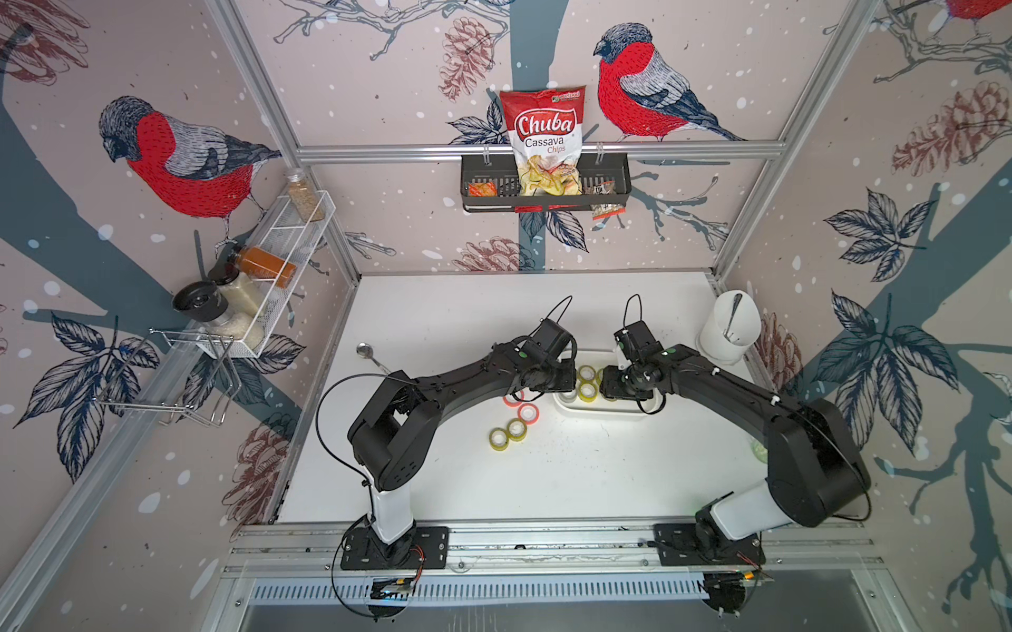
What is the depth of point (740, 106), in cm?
89.2
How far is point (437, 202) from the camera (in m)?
1.089
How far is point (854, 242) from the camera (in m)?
0.770
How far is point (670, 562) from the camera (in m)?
0.735
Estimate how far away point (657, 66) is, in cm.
83.3
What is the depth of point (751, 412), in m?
0.498
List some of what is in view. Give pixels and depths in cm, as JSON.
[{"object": "chrome wire rack", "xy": [175, 373], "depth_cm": 59.3}, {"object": "small snack packet", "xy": [597, 211], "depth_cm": 91.2}, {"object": "orange spice bottle", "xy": [253, 261], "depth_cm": 72.0}, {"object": "white wire spice rack", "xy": [241, 322], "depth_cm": 64.4}, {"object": "clear spice jar", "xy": [306, 194], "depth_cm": 85.8}, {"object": "Chuba cassava chips bag", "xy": [544, 125], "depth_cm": 82.0}]
